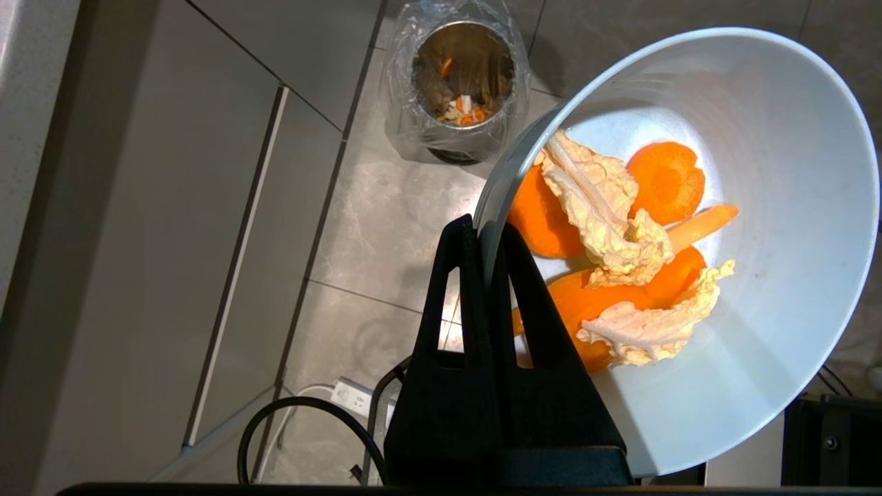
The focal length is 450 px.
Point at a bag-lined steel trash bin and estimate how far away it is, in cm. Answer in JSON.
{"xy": [458, 83], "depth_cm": 99.3}
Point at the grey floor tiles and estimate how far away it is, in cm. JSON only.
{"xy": [386, 228], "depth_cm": 109.7}
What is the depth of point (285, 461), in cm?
113.8
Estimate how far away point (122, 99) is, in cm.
37.8
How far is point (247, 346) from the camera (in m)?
0.807
